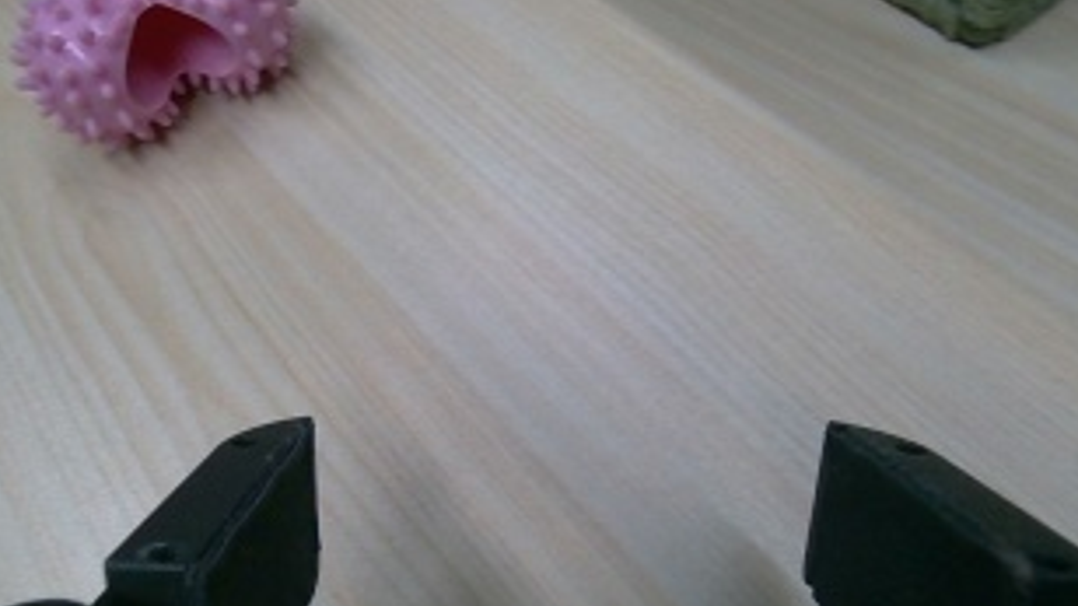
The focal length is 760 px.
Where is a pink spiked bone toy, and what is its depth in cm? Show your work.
Position in the image: (117, 47)
Opposite edges: (22, 66), (281, 66)
Apparent size = 281 − 22 = 259 px
True size ≈ 5.0 cm
Depth = focal length × true size / apparent size = 760 × 5.0 / 259 = 14.7 cm
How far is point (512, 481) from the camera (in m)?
0.128
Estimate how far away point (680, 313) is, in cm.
13.8
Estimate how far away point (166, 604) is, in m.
0.063
